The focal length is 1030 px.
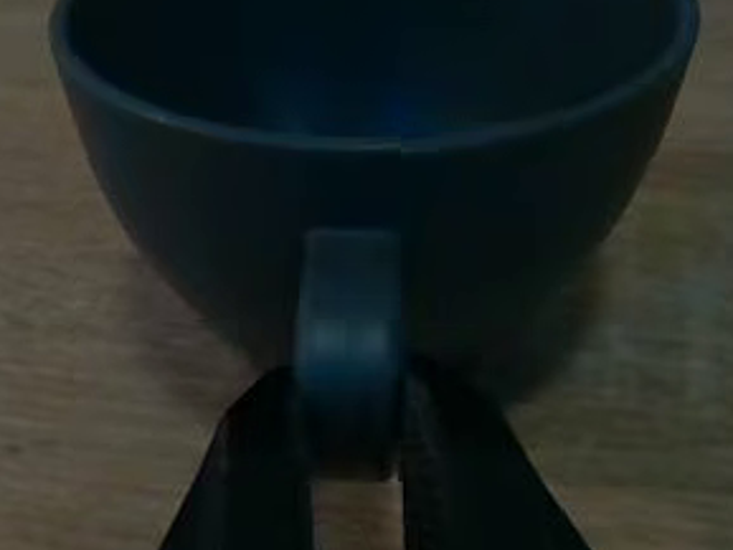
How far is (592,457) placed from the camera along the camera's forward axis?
16.7 centimetres

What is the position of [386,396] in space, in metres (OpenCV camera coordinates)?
(0.002, 0.012, 0.104)

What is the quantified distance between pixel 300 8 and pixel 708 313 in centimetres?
9.3

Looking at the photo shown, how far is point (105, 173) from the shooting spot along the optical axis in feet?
0.48

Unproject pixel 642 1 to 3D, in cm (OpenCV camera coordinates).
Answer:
(4.2, -4.3, 16.5)

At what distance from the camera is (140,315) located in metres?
0.20

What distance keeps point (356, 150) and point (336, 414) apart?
0.03 meters

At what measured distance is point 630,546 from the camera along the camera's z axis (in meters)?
0.15

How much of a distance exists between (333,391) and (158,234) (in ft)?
0.16

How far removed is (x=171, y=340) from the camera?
0.631ft

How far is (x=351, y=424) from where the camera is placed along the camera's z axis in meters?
0.10

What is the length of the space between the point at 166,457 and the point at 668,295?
9.6cm

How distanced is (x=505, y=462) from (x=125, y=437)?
0.10 metres

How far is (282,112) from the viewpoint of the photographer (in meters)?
0.20

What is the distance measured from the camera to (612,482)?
0.533 feet

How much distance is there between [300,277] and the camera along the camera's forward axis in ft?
0.42

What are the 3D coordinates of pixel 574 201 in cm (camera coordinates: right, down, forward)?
(2.6, -0.9, 13.5)
